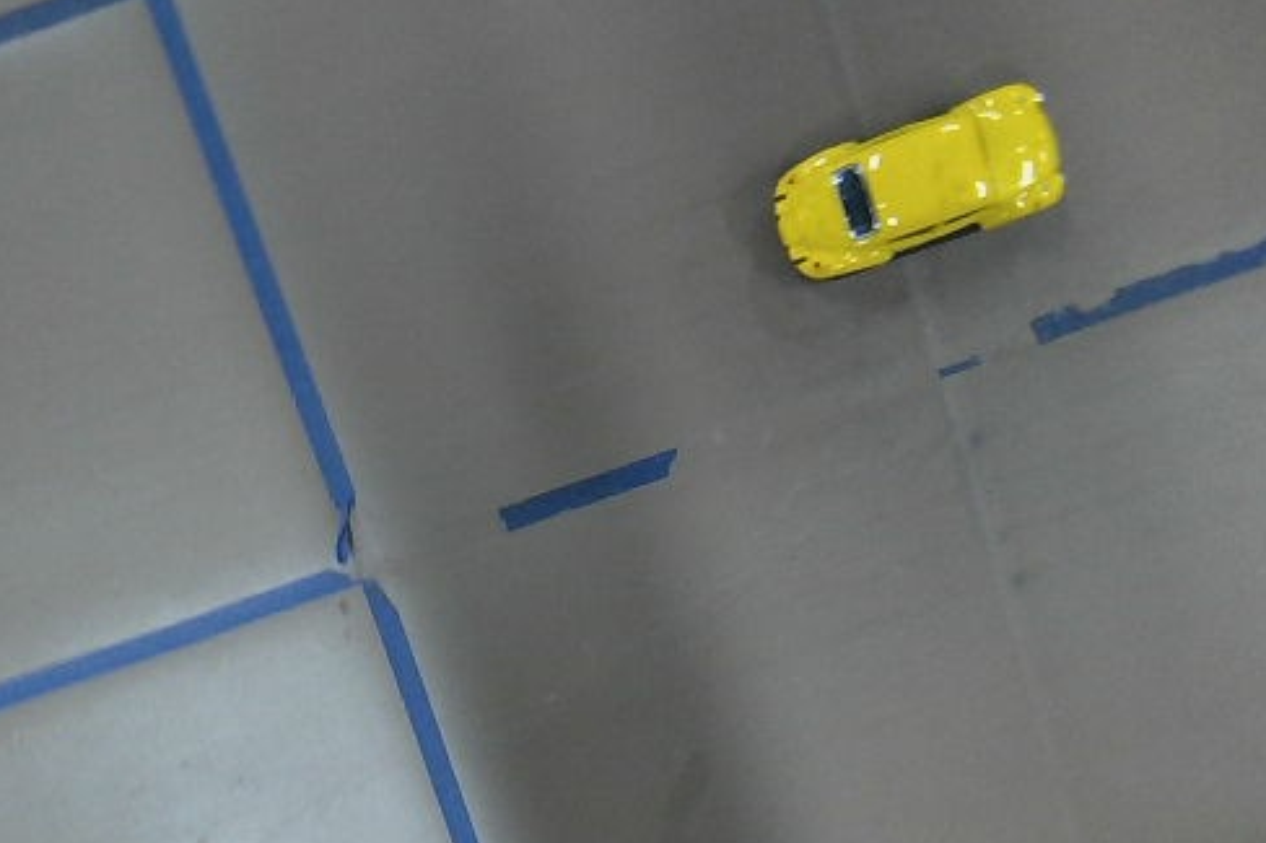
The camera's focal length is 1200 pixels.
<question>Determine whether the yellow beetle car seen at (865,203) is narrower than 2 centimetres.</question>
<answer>no</answer>
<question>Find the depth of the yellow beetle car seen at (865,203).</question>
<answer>44.0 centimetres</answer>
